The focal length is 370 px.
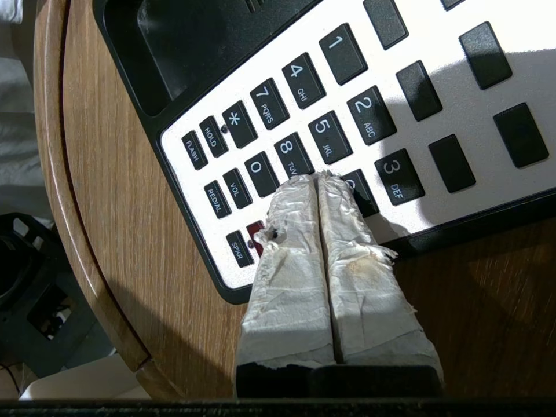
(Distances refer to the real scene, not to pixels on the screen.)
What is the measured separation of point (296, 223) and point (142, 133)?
0.458 ft

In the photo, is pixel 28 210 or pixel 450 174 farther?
pixel 28 210

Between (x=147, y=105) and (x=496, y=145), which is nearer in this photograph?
(x=496, y=145)

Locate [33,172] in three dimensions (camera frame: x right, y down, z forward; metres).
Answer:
(-0.372, -0.055, 0.568)

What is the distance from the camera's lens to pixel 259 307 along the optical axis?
0.260 feet

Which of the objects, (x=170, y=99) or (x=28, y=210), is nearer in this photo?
(x=170, y=99)

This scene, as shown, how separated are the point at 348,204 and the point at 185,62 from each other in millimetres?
101

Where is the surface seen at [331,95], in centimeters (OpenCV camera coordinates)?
(1.7, -3.7, 12.2)

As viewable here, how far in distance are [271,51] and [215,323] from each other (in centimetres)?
14.2

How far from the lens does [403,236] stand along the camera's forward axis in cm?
12.4

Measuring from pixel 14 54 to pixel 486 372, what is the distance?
1.621 feet

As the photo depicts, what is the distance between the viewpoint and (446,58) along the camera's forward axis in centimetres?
10.3

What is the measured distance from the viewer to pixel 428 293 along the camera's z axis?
5.79 inches

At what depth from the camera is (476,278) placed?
0.14 meters

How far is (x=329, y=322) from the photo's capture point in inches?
2.99

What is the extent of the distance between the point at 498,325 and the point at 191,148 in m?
0.14

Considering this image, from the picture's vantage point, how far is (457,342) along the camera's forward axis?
0.15 metres

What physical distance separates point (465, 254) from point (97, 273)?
217 millimetres

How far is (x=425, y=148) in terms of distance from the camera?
11.2cm

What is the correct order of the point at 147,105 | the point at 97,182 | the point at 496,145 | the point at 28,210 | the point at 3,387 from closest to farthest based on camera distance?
1. the point at 496,145
2. the point at 147,105
3. the point at 97,182
4. the point at 28,210
5. the point at 3,387

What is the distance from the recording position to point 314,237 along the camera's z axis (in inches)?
3.72

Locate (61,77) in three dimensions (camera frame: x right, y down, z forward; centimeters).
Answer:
(-13.6, -8.2, 23.5)

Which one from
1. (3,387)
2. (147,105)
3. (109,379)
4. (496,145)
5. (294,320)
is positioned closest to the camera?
(294,320)
